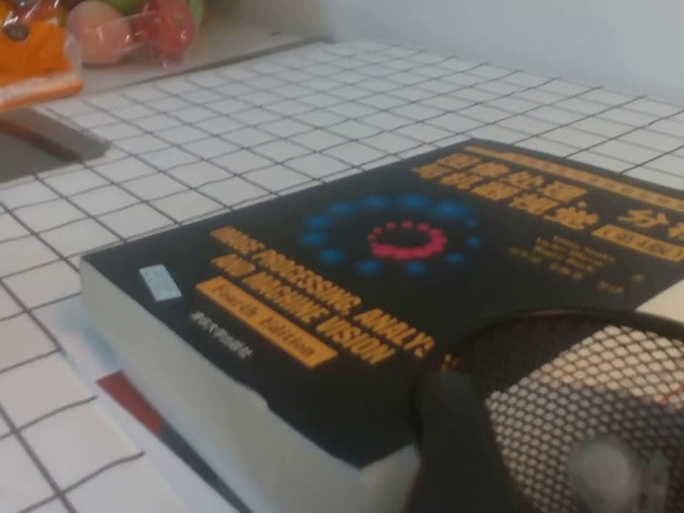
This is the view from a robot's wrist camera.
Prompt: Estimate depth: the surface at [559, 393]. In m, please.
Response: Somewhere near 0.221 m.

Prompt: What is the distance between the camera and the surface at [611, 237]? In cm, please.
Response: It's roughly 35.0 cm from the lens.

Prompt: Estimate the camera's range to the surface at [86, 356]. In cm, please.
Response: Close to 37.2 cm.

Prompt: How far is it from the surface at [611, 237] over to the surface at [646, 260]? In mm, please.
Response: Around 24 mm.

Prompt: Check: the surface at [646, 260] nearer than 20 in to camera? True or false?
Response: true

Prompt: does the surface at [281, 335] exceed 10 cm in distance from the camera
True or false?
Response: true

